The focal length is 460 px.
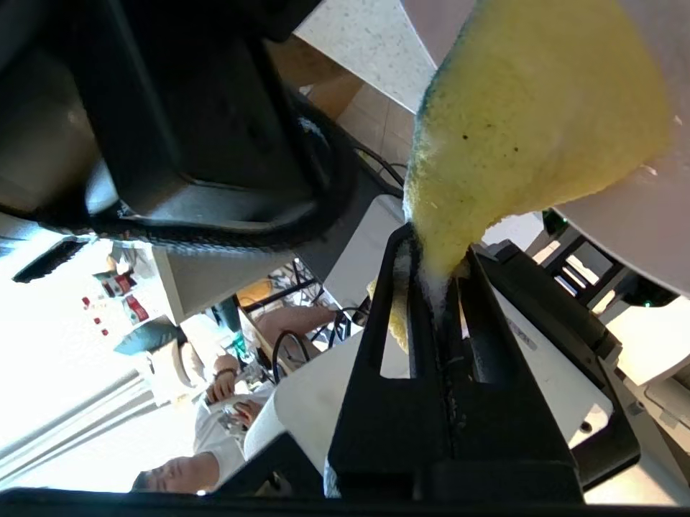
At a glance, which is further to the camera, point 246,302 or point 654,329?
point 246,302

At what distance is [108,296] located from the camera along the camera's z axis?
5.310ft

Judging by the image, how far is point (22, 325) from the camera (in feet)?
10.081

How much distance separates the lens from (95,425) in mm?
3631

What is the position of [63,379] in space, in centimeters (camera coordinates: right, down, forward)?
(-199.3, 86.0, 343.5)

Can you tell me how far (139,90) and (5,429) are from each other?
13.435ft

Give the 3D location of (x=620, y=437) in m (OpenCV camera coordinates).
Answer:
(0.221, 0.145, 0.353)

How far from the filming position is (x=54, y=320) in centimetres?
318.8

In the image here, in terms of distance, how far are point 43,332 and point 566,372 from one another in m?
3.563

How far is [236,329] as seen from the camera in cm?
205.1

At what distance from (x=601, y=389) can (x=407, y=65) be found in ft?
0.999

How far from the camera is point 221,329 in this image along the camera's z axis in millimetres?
2204

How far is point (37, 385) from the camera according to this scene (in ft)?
10.885

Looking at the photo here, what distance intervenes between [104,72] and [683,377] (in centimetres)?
151.2

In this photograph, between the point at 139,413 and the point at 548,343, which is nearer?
the point at 548,343

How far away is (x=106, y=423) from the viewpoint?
3665 mm

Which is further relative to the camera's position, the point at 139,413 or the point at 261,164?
the point at 139,413
